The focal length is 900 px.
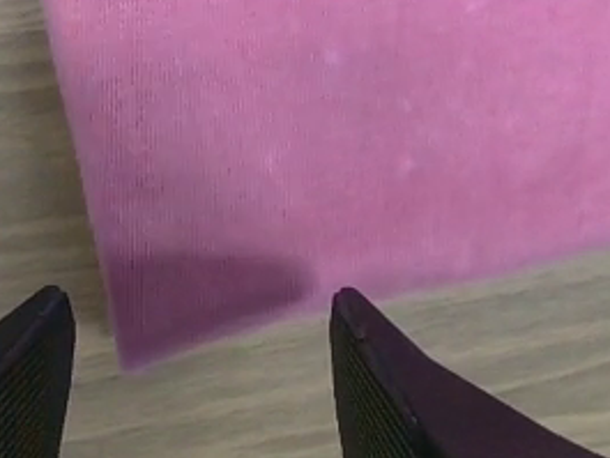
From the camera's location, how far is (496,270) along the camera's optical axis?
18.9 cm

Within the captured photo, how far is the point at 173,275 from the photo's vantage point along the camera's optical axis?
16.7 centimetres

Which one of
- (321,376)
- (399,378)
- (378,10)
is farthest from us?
(321,376)

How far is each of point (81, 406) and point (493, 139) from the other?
0.316ft

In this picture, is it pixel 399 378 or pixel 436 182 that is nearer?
pixel 399 378

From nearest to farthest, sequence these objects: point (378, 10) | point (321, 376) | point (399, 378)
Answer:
point (399, 378) < point (378, 10) < point (321, 376)

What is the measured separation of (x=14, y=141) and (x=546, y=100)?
97 millimetres

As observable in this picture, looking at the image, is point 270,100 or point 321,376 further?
point 321,376

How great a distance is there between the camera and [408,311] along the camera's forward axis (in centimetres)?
19.0

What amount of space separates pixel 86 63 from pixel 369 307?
0.062 meters

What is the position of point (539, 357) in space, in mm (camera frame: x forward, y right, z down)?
(204, 51, 28)

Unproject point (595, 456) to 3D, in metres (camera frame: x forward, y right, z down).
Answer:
(0.085, 0.026, 0.021)

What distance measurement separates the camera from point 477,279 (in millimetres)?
190

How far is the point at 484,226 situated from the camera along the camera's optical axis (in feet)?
0.599

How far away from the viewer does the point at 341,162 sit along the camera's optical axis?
0.168m

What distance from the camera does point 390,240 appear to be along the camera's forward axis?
0.177 meters

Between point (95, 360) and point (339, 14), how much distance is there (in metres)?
0.081

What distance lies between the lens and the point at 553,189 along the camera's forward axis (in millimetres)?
182

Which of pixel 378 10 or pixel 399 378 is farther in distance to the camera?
pixel 378 10

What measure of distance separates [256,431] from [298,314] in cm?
3.0

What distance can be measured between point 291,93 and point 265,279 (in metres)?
0.036

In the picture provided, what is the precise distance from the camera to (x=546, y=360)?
0.205 meters

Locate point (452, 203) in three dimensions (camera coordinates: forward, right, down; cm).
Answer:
(17.8, 2.8, -0.5)
